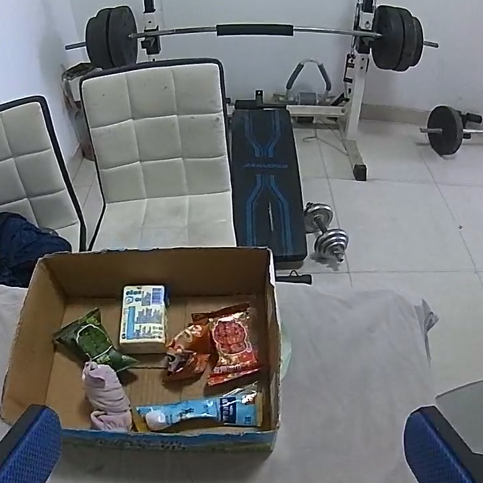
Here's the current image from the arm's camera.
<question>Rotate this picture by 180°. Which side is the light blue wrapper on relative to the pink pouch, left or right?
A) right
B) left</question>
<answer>B</answer>
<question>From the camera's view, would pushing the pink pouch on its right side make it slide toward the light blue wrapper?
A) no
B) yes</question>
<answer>A</answer>
